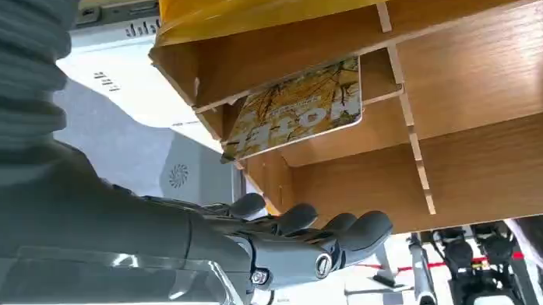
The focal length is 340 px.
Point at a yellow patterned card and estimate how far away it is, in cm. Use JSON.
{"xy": [311, 112], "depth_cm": 11.8}
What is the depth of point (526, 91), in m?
0.201
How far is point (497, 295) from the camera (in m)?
1.532
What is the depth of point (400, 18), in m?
0.133
